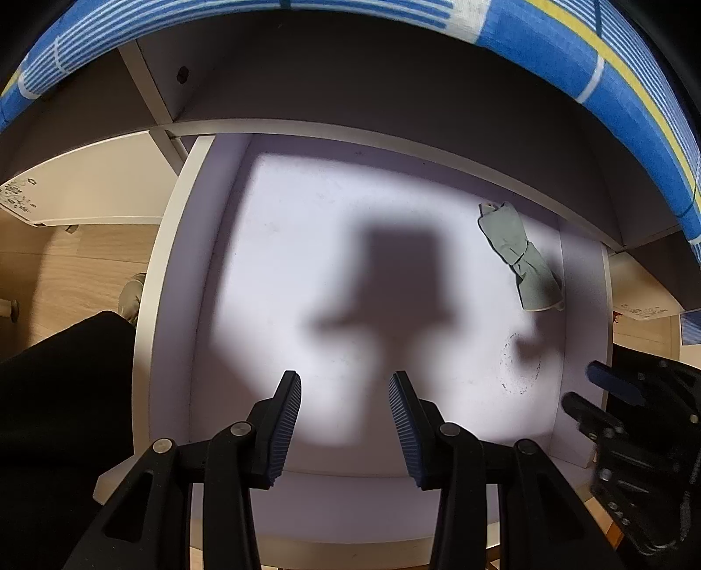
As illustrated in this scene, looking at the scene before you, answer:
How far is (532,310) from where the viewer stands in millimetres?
239

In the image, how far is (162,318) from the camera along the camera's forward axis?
0.477 ft

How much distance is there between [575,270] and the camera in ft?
0.832

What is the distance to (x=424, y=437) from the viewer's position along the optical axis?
7.2cm

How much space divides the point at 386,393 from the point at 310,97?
0.238 meters

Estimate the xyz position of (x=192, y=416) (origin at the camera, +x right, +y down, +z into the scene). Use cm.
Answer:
(-13.5, 9.7, 19.6)

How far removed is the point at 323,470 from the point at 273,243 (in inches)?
7.95

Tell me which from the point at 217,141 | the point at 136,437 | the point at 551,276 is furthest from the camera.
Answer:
the point at 551,276

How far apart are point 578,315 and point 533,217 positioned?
136mm

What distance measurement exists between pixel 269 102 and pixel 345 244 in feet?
0.443

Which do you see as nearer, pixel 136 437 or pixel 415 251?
pixel 136 437

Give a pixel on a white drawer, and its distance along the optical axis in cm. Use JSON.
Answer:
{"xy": [184, 245], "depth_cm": 16.1}

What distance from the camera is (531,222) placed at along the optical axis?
267 millimetres

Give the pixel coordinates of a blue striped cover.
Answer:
[569, 65]

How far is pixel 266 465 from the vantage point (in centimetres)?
6.3

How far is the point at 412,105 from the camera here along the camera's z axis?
0.509ft

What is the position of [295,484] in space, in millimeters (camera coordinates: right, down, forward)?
(-42, 152, 192)

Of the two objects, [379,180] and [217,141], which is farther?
[379,180]

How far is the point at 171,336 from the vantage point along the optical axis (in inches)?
6.34
